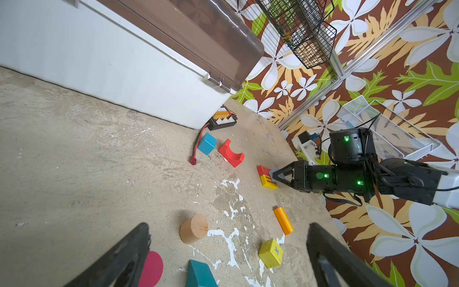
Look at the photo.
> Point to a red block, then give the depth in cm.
(262, 170), 46.9 centimeters
